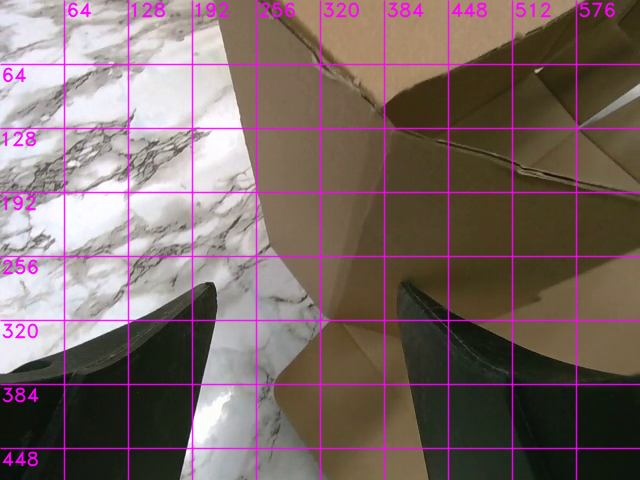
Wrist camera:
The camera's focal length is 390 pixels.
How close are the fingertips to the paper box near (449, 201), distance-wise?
7.3 cm
